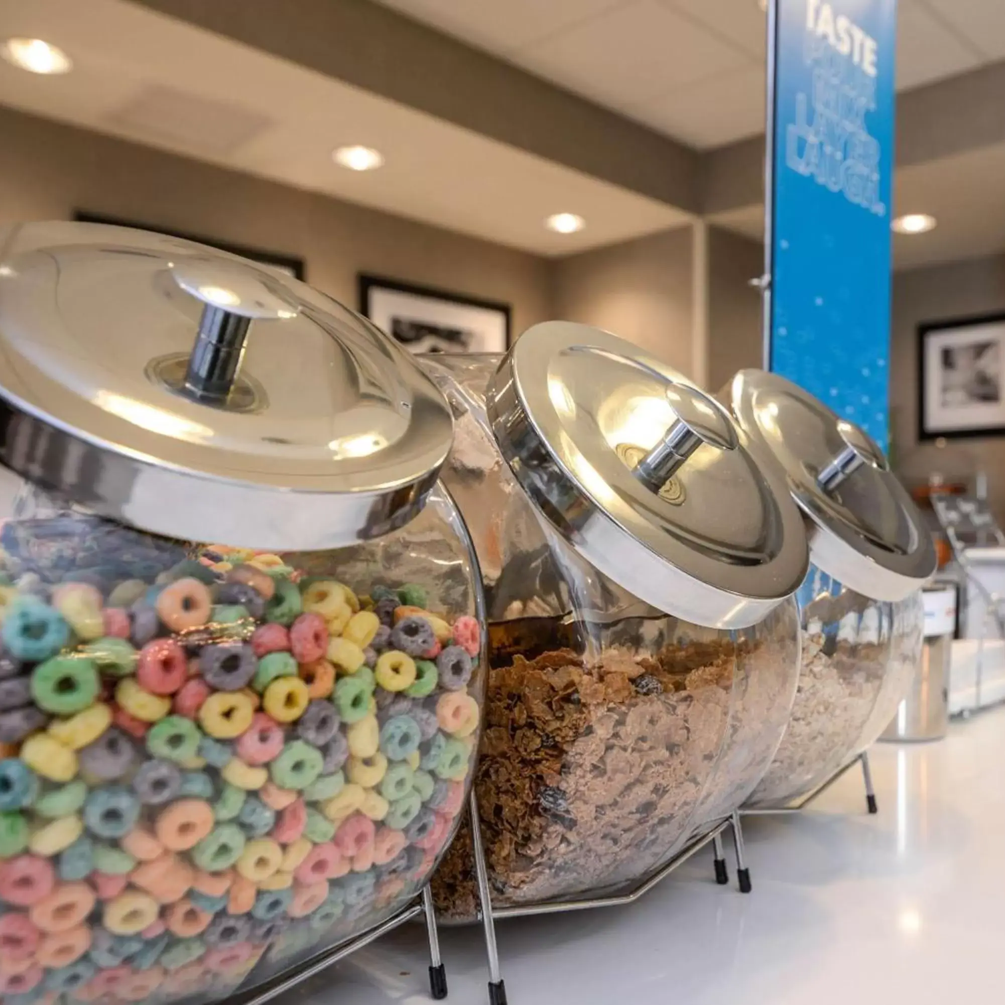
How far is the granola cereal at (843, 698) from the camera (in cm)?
66.7
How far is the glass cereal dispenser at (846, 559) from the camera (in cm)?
66.4
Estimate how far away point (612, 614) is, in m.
0.445
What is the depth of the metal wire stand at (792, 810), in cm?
56.9
